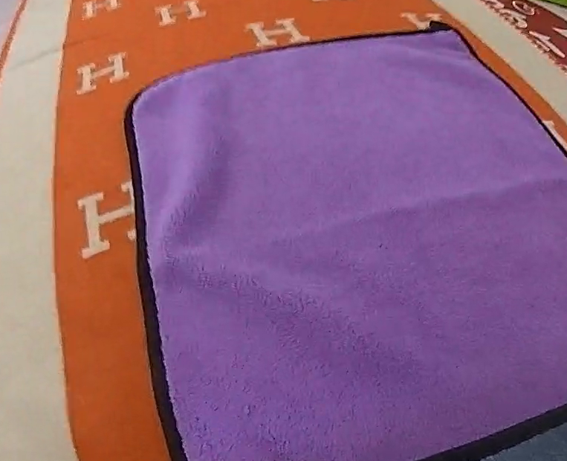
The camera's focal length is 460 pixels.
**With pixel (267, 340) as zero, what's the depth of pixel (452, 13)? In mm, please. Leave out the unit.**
225

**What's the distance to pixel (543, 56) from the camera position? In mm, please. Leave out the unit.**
385

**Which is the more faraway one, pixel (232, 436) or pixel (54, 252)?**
pixel (54, 252)

